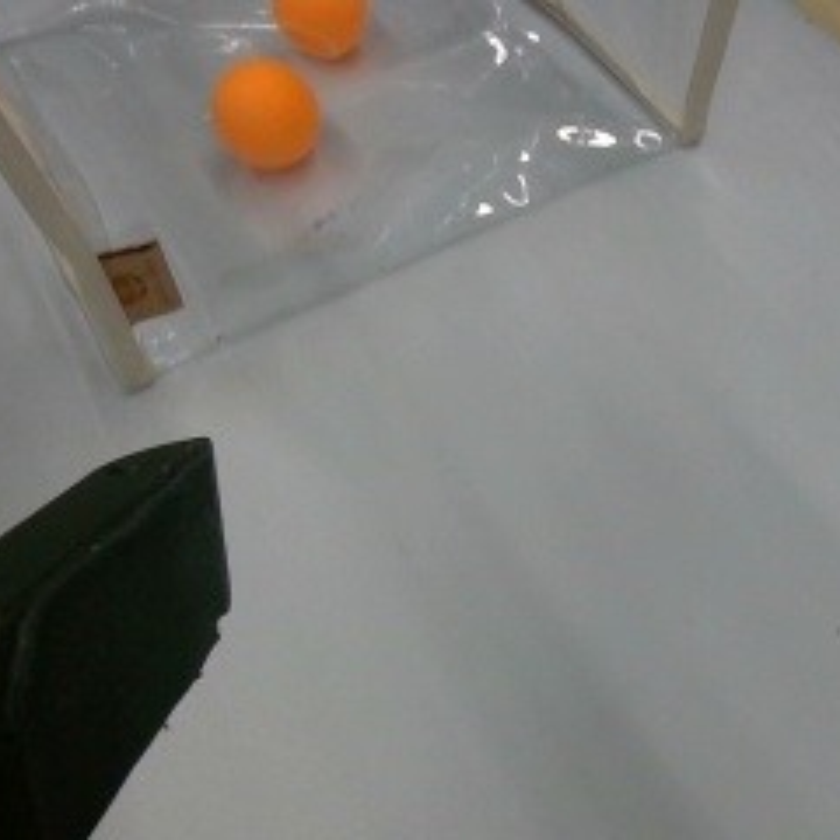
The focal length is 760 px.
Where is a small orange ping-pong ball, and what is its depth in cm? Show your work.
Location: (267, 113)
Endpoints: (215, 113), (320, 113)
Size in the image = 320 - 215 = 105 px
Real size ≈ 3.9 cm
Distance = focal length × real size / size in the image = 760 × 3.9 / 105 = 28.2 cm
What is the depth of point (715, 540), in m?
0.243
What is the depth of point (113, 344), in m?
0.235
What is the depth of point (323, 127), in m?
0.322
